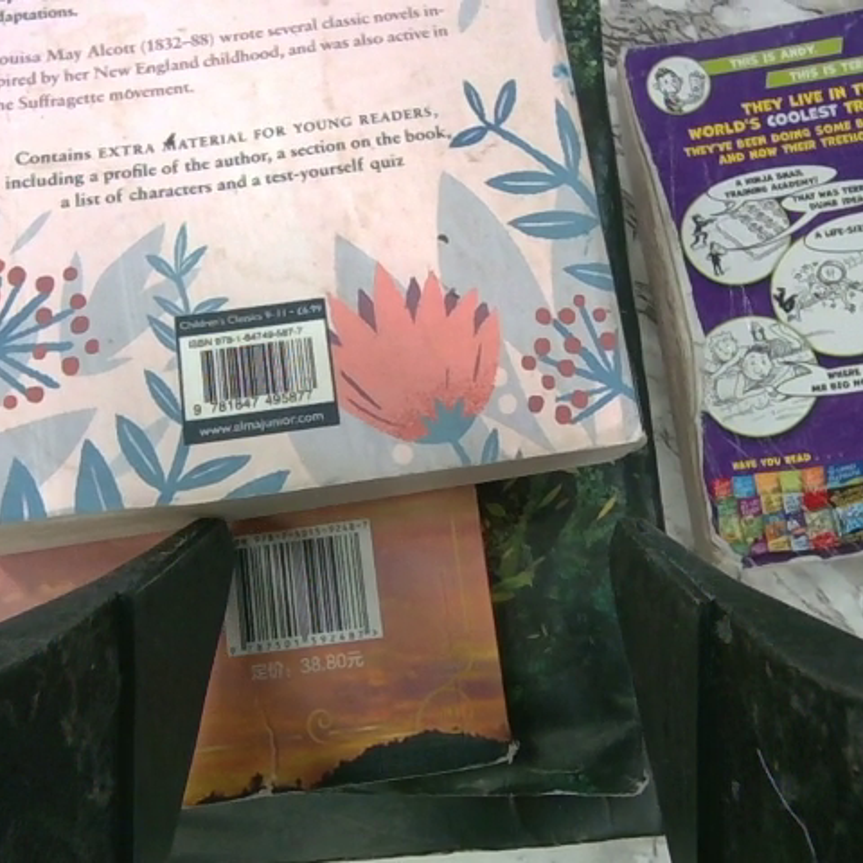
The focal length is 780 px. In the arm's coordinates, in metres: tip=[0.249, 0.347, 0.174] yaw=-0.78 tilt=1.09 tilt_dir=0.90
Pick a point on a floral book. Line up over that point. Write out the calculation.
Floral book: pixel (241, 292)
Where the gripper would land: (418, 533)
Error right in the picture ≈ -0.024 m
Error up in the picture ≈ 0.040 m
Picture right, in the arm's axes = (cos(yaw), sin(yaw)) = (cos(-0.78), sin(-0.78)) = (0.711, -0.703)
Picture up, in the arm's axes = (-sin(yaw), cos(yaw)) = (0.703, 0.711)
Move = error right × picture right + error up × picture up = -0.024 × (0.711, -0.703) + 0.040 × (0.703, 0.711) = (0.011, 0.045) m
New position = tip + move = (0.249, 0.347) + (0.011, 0.045) = (0.260, 0.392) m
Length of the move = √(0.011² + 0.045²) = 0.046 m
Lined up already (within 0.02 m)? 0.046 ≥ 0.02, so no
